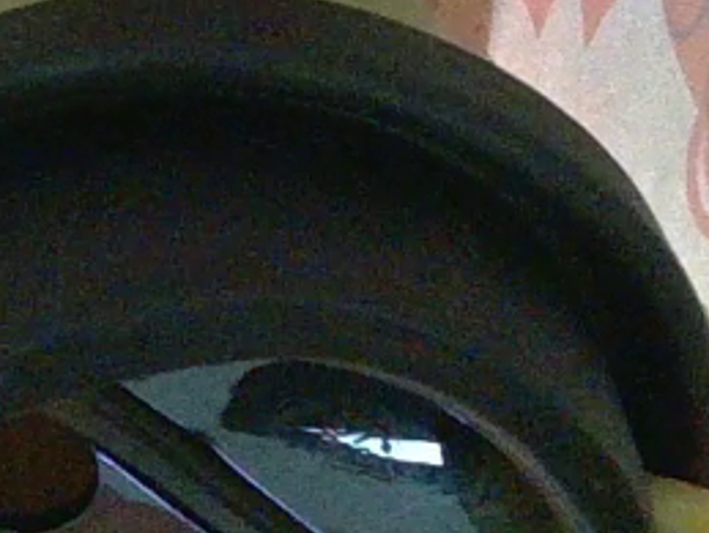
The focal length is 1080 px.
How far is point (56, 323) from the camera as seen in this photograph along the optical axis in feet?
0.202

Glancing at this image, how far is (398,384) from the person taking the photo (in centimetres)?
6.7

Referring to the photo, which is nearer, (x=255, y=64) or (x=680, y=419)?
(x=255, y=64)

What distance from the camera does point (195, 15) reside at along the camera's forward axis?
0.072 metres

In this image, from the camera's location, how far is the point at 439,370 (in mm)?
67

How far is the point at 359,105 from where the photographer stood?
0.072m

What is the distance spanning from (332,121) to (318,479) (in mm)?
24

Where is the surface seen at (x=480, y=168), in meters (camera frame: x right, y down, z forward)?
(0.008, -0.007, 0.076)

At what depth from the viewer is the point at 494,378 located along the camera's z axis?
0.223 ft

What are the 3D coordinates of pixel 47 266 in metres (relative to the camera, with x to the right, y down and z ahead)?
(-0.019, 0.000, 0.065)

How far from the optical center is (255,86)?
0.071 meters

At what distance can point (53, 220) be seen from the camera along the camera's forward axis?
67 mm

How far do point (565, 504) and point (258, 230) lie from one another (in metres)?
0.027

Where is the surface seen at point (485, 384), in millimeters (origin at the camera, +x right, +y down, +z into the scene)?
(8, 7, 68)

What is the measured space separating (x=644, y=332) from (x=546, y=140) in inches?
0.73

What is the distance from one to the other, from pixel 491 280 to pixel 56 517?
35 millimetres

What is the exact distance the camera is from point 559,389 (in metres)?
0.071

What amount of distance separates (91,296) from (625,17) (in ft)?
0.389
